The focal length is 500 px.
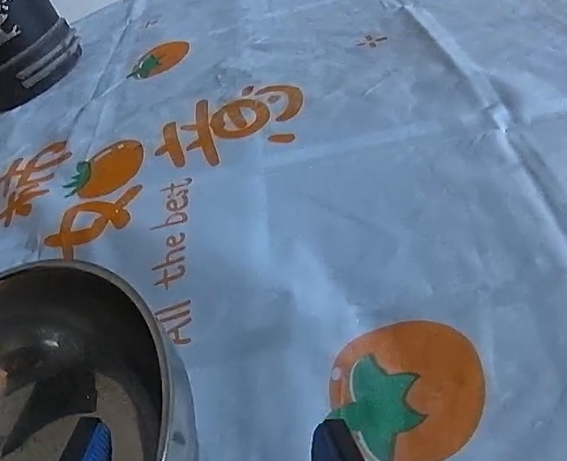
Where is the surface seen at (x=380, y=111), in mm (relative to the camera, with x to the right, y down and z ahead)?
(53, -65, 265)

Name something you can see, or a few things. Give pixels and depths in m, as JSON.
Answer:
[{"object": "steel bowl", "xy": [56, 384], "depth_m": 0.145}, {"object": "pale cloth", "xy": [489, 196], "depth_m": 0.206}]

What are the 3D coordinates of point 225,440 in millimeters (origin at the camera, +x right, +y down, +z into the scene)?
(-19, 71, 159)

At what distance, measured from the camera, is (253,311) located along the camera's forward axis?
0.194 metres

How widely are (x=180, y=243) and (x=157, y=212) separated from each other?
0.102 feet

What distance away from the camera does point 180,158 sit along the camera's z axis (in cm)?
28.1

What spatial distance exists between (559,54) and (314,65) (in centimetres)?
16.0

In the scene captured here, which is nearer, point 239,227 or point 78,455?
point 78,455

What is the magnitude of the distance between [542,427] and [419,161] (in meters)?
0.134

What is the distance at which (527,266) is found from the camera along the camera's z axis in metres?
0.178

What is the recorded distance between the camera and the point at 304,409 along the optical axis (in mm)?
160

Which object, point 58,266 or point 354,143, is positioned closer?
point 58,266

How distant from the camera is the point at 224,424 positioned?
16.3cm

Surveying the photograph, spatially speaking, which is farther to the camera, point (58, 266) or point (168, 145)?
point (168, 145)

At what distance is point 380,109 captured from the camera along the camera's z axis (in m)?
0.267

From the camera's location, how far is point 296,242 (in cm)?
21.4

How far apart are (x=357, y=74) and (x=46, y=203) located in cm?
20.8

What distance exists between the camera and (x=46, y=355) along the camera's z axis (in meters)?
0.148
